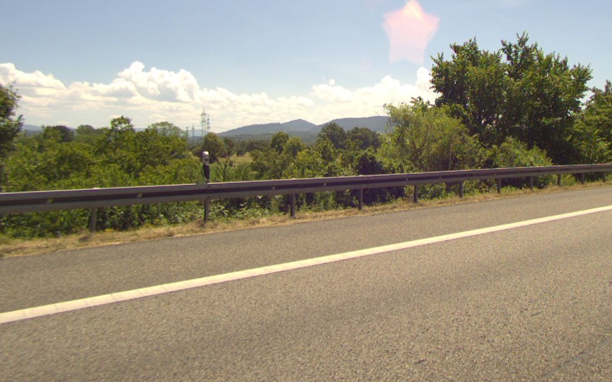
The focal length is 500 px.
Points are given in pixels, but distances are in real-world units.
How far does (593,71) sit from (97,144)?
82.8 feet

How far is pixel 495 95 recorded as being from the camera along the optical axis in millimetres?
25330

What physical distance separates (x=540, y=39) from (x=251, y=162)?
1878cm

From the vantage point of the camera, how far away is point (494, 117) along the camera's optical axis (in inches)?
1004

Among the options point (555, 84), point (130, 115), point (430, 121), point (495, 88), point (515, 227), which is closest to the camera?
point (515, 227)

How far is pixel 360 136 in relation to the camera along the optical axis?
61.0 ft

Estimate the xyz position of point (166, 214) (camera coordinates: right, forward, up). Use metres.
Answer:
(-3.34, 12.54, -0.52)

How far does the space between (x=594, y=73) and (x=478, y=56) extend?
655 cm

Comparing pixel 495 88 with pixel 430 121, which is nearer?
pixel 430 121

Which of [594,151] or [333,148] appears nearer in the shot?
[333,148]

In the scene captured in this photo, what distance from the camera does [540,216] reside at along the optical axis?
32.6ft

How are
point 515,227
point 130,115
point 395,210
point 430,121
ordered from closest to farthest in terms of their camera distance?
point 515,227 < point 395,210 < point 130,115 < point 430,121

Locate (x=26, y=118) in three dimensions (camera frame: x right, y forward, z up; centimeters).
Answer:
(-643, 1216, 166)

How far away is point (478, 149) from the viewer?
2290 centimetres

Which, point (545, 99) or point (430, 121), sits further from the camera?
point (545, 99)

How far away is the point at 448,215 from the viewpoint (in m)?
10.4

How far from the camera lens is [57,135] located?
14291mm

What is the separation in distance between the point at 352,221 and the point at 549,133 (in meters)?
20.7

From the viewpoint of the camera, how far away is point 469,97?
2730 centimetres

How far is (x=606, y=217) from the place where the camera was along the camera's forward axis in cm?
982

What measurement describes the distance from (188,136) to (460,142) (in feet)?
36.2

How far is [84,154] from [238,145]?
12.7 feet

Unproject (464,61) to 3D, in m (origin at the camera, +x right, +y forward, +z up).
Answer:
(8.63, 25.97, 6.80)
